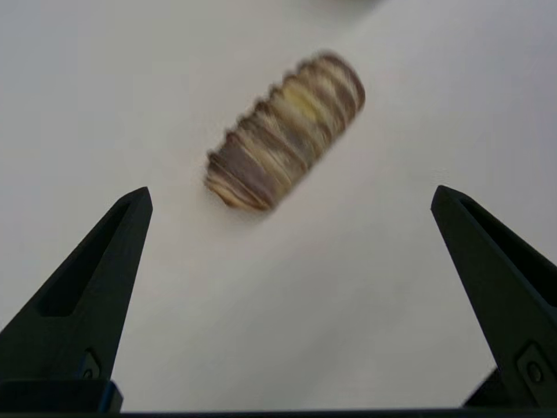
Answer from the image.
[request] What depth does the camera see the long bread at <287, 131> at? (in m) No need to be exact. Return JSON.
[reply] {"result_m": 0.28}
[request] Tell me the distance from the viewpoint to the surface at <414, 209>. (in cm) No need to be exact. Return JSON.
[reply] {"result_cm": 33}
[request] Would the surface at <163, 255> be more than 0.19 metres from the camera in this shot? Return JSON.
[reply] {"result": true}
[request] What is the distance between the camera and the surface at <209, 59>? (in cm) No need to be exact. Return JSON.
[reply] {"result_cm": 32}
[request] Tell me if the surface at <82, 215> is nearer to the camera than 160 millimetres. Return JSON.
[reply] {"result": false}
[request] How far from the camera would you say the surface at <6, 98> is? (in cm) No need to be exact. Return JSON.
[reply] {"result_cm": 30}
